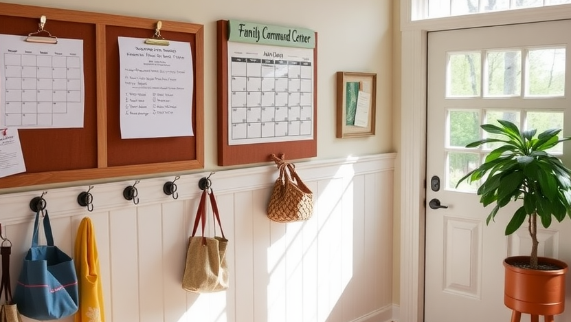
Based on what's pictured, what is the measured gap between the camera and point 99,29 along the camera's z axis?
2356mm

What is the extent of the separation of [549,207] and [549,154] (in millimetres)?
363

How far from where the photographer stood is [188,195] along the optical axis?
2.73m

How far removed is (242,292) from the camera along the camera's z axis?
3.02 m

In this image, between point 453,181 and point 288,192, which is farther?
point 453,181

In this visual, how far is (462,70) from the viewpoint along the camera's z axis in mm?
3643

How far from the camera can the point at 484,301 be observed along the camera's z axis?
12.0 ft

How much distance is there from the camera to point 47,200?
2.25 metres

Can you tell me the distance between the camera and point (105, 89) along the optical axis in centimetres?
239

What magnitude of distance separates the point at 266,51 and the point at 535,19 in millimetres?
1422

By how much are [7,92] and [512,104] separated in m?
2.52

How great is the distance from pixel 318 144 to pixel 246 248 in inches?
28.5

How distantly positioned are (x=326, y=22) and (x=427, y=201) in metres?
1.25

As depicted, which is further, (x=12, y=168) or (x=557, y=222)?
(x=557, y=222)

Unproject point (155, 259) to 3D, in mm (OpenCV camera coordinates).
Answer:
(-536, 407, 2621)

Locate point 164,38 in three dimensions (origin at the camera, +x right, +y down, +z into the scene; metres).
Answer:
(-0.49, -0.50, 2.58)

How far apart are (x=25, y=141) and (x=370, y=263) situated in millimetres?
2246

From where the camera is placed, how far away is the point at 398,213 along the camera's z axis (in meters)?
3.93

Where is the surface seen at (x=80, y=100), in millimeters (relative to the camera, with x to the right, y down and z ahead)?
(-752, -221, 2326)

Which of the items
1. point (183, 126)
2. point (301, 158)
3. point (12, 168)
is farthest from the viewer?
point (301, 158)

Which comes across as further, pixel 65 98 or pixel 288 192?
pixel 288 192

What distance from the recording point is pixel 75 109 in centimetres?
232

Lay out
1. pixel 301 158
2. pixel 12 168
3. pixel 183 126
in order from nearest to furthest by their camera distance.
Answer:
pixel 12 168 → pixel 183 126 → pixel 301 158
